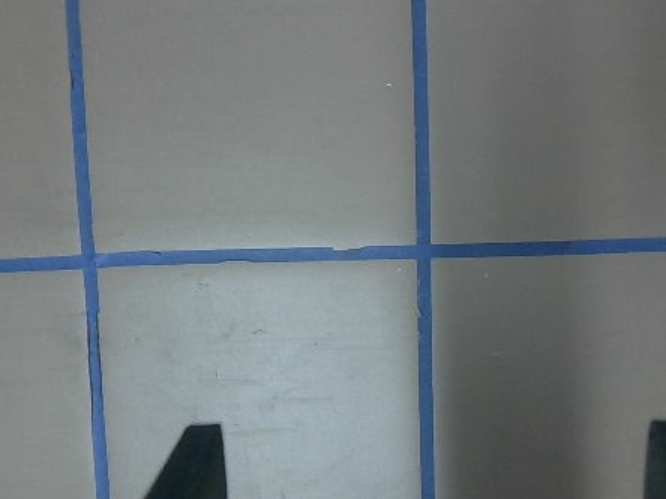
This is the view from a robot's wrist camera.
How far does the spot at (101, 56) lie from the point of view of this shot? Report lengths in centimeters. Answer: It's 50.3 cm away.
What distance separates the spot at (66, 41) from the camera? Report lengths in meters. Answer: Close to 0.505 m.
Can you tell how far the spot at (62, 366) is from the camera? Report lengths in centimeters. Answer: It's 51.3 cm away.
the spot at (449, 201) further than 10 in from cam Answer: Yes
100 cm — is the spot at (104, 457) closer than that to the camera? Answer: Yes
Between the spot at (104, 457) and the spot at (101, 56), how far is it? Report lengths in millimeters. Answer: That's roughly 287 mm.
